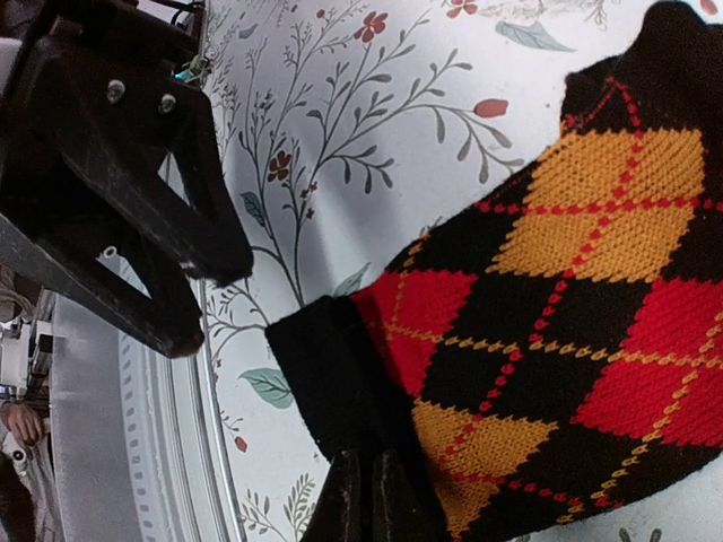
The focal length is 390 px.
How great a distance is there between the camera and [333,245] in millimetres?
134

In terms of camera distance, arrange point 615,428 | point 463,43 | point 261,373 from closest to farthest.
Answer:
1. point 615,428
2. point 463,43
3. point 261,373

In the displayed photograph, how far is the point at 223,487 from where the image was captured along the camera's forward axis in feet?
0.48

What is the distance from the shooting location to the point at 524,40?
10.4 cm

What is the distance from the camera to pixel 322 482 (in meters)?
0.12

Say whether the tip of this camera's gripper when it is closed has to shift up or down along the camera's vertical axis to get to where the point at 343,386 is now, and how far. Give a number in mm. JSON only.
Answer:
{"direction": "up", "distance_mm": 21}

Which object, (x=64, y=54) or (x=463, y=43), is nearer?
(x=64, y=54)

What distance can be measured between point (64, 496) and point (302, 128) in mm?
558

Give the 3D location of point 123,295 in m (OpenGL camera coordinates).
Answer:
(-0.065, -0.007, -0.090)

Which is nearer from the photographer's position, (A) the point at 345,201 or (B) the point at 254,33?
(A) the point at 345,201

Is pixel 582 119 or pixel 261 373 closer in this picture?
pixel 582 119

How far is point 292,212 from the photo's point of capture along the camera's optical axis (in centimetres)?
15.2

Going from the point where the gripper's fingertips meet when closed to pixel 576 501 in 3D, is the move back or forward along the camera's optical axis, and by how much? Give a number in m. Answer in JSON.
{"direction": "back", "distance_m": 0.030}

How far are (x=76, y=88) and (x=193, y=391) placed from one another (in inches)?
5.81

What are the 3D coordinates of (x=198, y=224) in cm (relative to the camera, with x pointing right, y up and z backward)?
(-4.0, 1.1, -8.7)

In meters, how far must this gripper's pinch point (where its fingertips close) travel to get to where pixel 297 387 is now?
0.03

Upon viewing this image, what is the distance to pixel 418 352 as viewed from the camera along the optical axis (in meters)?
0.09

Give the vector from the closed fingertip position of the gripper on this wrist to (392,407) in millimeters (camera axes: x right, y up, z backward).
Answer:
(6, 17, -2)

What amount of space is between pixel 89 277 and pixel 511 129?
12.6 centimetres

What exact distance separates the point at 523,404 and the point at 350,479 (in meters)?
0.04

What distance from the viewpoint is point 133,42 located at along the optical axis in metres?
0.10

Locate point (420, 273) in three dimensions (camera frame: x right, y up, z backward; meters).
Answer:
(0.014, -0.001, -0.094)

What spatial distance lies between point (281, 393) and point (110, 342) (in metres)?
0.22

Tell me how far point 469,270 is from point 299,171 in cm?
9.5

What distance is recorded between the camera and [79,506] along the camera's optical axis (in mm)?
294

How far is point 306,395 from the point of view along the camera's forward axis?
105 mm

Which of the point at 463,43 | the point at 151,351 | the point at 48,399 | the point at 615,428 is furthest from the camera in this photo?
the point at 48,399
